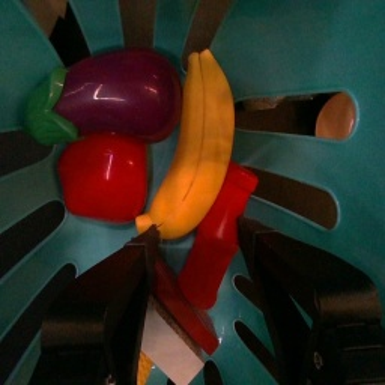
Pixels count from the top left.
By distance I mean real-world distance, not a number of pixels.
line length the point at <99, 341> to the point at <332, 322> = 0.070 m.
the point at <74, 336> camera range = 0.068 m.
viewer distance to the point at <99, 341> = 0.068 m.
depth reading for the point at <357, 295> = 0.072 m.
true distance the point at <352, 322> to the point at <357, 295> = 0.006 m.
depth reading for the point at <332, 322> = 0.071 m.
